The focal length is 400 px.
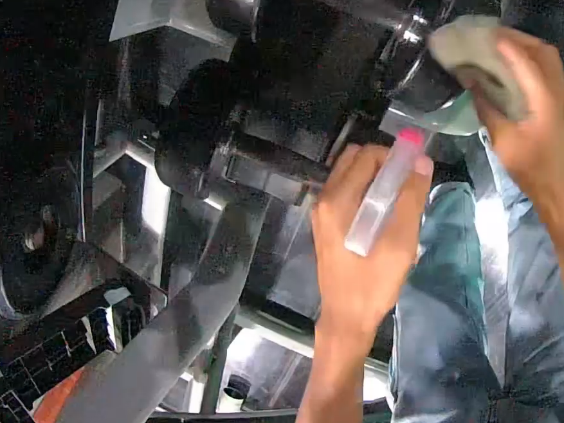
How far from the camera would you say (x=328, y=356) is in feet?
0.882

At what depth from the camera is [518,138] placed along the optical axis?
0.248m

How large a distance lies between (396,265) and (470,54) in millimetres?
159

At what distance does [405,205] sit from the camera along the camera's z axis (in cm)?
23.3

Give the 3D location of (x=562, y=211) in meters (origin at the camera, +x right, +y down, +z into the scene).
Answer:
(0.213, 0.005, 0.250)

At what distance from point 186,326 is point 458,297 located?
0.535 metres

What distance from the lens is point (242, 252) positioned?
0.996 metres

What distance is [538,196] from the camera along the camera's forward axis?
0.256 metres

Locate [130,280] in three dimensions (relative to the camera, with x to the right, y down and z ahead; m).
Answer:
(-0.515, 0.229, 1.234)

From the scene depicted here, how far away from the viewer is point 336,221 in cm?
25.1

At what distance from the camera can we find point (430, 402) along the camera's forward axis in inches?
18.60

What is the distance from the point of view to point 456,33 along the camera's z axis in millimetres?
240

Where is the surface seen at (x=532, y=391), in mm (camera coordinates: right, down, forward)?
(277, 232, 370)

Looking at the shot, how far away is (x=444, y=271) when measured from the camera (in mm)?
711
